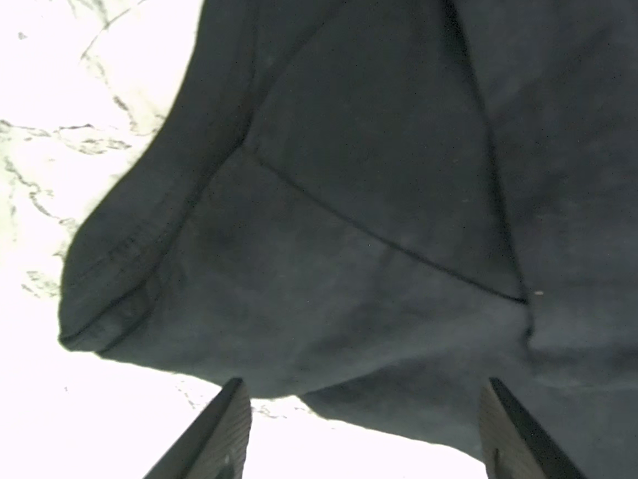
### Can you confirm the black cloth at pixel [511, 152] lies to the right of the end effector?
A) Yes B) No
A)

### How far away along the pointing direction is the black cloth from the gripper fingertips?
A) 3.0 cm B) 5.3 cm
B)

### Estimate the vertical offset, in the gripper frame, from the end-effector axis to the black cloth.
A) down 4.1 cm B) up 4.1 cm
B)

